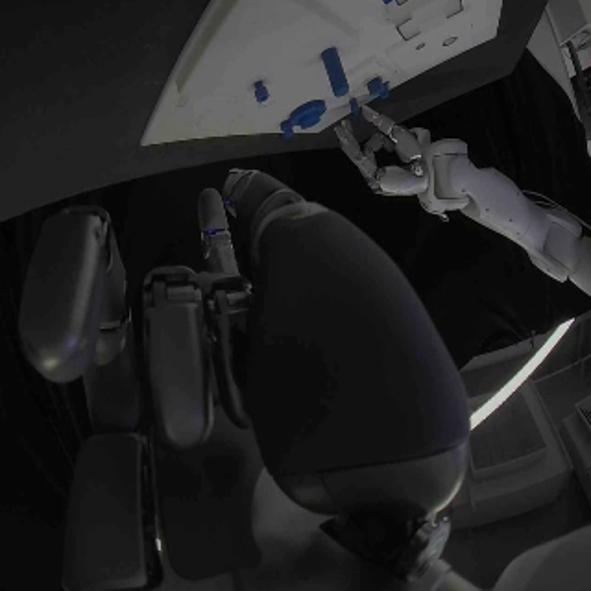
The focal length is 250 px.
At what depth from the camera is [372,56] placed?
0.230 m

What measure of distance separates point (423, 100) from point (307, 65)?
49.0 cm

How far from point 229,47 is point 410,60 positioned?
280mm

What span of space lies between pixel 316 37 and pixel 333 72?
33mm

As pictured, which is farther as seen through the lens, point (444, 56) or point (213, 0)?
point (444, 56)

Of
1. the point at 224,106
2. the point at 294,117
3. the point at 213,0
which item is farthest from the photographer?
the point at 294,117

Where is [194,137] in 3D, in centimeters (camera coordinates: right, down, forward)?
(-13.2, -16.4, 27.8)

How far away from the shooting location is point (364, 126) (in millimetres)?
546

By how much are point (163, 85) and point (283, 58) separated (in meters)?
0.110

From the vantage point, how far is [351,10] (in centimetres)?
14.7

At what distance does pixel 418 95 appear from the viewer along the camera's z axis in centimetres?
44.8

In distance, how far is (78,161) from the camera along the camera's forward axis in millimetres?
192

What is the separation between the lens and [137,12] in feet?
0.287

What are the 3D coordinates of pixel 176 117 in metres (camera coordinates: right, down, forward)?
(-0.125, -0.147, 0.211)

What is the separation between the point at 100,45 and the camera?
0.092m

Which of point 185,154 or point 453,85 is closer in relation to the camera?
point 185,154

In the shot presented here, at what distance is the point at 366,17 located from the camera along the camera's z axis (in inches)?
6.30

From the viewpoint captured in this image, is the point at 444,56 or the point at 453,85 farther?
the point at 453,85

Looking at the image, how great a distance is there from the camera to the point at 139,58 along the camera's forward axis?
12.2 centimetres

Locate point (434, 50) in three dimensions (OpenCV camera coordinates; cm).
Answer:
(20.5, -26.4, 24.6)

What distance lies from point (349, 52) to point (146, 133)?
0.229 meters

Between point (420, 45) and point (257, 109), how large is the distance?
8.79 inches

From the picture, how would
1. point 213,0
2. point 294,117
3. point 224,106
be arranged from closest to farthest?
1. point 213,0
2. point 224,106
3. point 294,117
